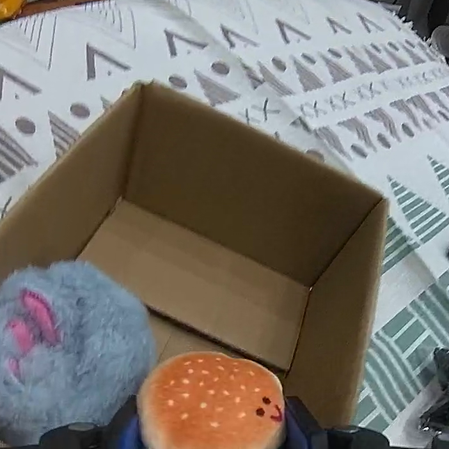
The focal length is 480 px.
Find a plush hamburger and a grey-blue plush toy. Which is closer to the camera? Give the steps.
Plush hamburger: at (213, 425), depth ≈ 12.2 cm
Grey-blue plush toy: at (63, 345), depth ≈ 18.3 cm
Depths: 12.2 < 18.3
Closer: plush hamburger
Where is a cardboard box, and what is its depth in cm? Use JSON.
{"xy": [248, 246], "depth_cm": 29.9}
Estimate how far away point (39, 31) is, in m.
0.346
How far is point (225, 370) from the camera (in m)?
0.138
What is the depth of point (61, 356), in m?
0.180
